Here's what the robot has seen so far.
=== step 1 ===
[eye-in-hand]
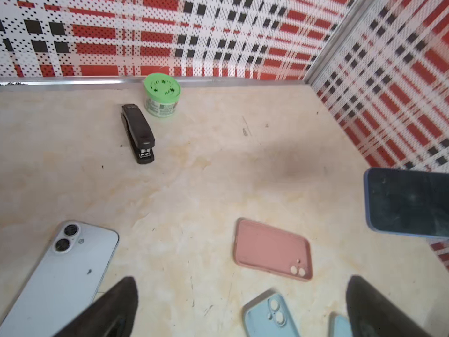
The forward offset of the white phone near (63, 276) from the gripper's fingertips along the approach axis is 12 cm.
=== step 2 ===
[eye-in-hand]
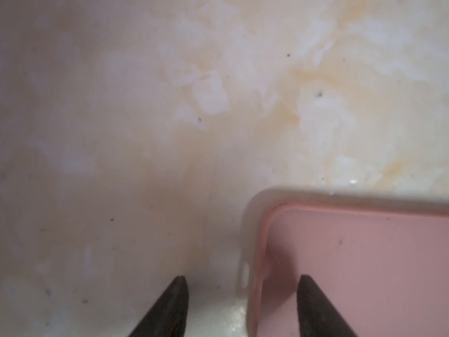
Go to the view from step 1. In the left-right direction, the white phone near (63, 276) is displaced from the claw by 21 cm left.
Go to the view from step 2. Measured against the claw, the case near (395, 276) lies right.
